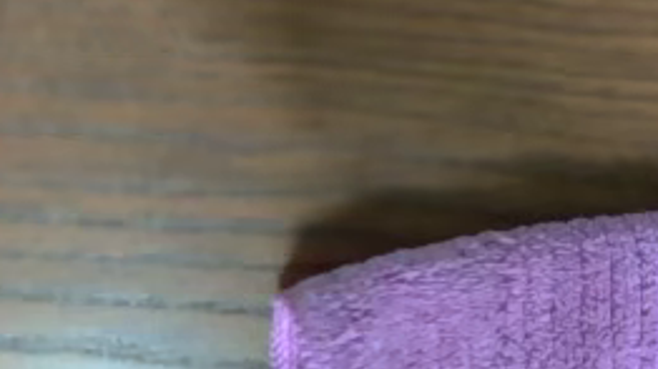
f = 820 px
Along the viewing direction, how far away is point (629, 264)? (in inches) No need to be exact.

8 in

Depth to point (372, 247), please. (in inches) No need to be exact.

8 in

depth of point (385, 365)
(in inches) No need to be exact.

8 in

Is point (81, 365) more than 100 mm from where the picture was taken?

yep

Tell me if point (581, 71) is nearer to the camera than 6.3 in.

nope

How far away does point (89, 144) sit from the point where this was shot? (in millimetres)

205 mm

